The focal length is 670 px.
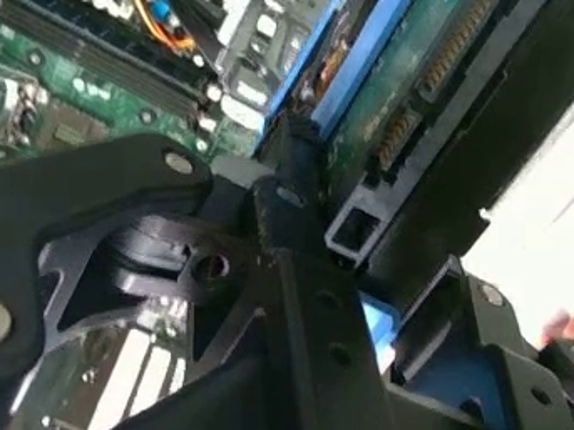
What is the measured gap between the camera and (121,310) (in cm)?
10.3

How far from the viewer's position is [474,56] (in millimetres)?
106

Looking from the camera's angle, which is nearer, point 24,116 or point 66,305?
point 66,305

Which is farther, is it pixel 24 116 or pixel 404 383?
pixel 24 116

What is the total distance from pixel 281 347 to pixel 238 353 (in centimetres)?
1.4

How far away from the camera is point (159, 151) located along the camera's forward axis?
0.362 feet

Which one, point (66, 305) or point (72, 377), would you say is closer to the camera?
point (66, 305)

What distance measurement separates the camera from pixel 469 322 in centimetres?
11.2

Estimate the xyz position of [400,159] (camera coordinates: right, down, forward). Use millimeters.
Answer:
(20, -10, 115)

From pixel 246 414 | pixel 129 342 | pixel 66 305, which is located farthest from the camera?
pixel 129 342

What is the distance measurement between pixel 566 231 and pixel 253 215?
405mm

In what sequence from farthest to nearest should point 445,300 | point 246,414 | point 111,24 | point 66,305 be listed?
point 111,24 > point 445,300 > point 66,305 > point 246,414

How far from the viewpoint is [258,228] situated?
0.357 feet

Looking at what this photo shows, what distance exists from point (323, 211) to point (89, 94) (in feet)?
1.088

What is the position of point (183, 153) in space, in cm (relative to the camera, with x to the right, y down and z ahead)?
(-1.8, -1.1, 11.4)

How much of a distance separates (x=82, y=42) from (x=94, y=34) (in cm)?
1.5

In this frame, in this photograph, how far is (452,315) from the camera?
0.118m

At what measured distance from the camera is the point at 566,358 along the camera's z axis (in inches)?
4.47

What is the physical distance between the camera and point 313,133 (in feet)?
0.491

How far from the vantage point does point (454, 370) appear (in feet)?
0.358

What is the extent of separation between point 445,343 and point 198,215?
0.160 feet

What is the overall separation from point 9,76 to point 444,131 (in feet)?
1.199

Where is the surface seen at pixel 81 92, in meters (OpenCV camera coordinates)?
(-0.128, -0.076, 0.420)
